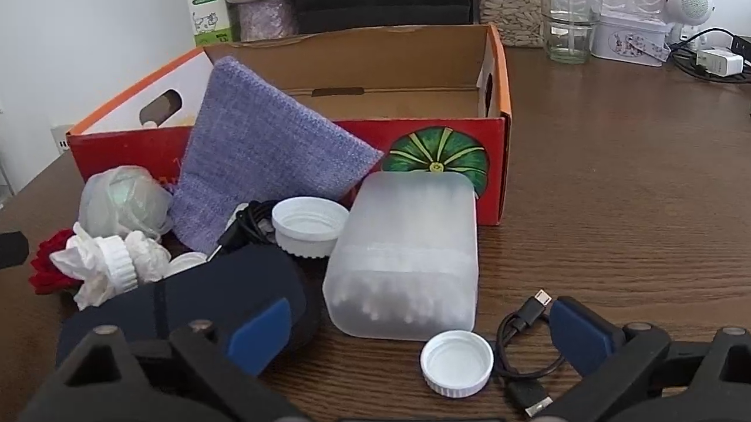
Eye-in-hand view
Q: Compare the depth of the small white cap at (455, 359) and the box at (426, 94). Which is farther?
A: box
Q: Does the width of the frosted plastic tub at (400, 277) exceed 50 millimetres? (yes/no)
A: Yes.
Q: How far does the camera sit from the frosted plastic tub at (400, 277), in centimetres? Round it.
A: 18
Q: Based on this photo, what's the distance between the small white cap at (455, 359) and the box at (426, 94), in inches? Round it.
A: 12
